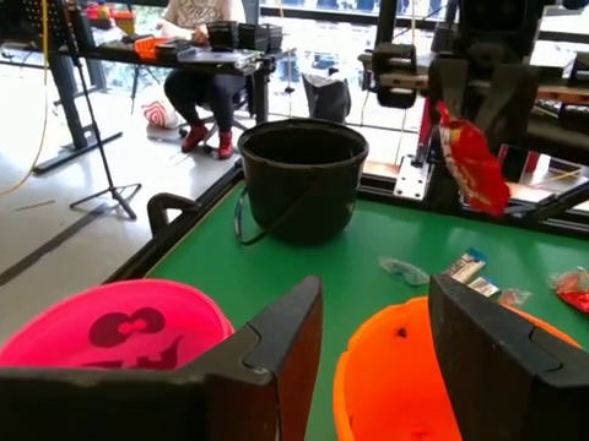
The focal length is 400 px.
(1) How far away from the viewer does the surface at column 311, row 139 sit, in m? Return JSON.
Solution: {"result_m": 0.604}
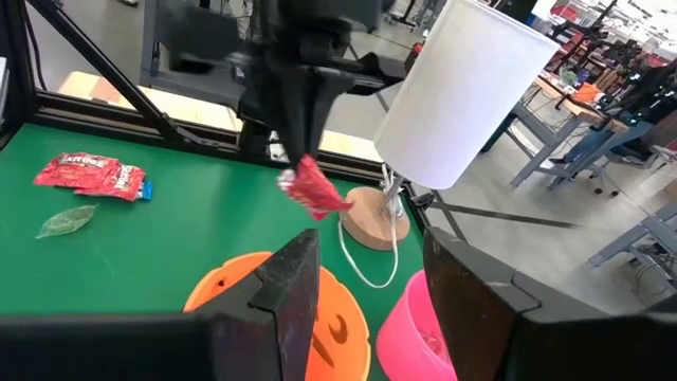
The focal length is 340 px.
(2) How far away from the viewer does the surface at column 628, row 271 sit, in m? Return JSON.
Solution: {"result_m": 2.861}
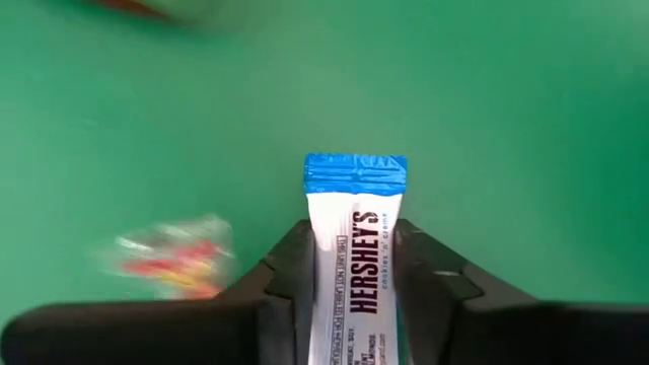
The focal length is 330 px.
(3) How far away from the viewer does the surface at column 270, row 292 sit, in m? Return JSON.
Solution: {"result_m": 0.061}
